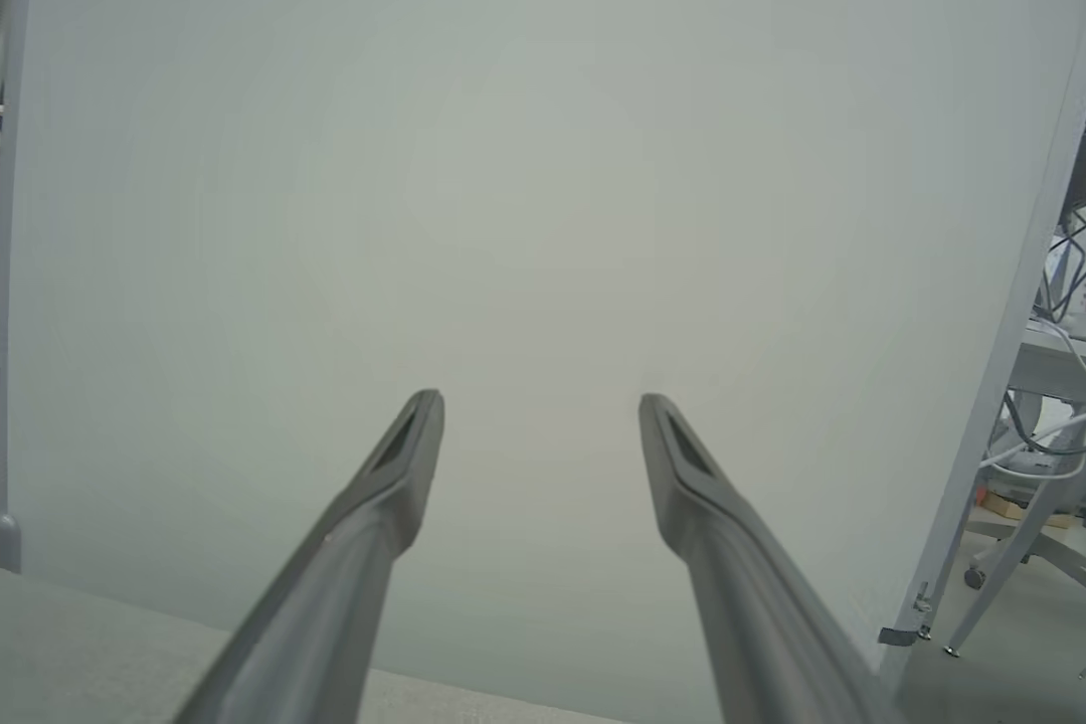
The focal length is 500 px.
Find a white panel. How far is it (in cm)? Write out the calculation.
Position in the image: (485, 250)
Endpoints: (8, 362), (1013, 362)
Span in the image = 1013 − 8 = 1005 px
Real span ≈ 118.0 cm
Depth = focal length × real span ÷ span in the image = 500 × 118.0 ÷ 1005 = 58.7 cm
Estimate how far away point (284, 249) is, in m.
0.58
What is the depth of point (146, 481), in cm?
64.5
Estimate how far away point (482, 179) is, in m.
0.54
